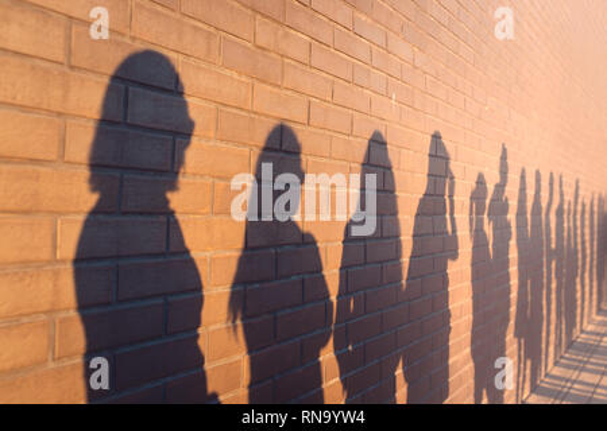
What's the distance from my viewpoint to the brick at [108, 329]? 109.7 cm
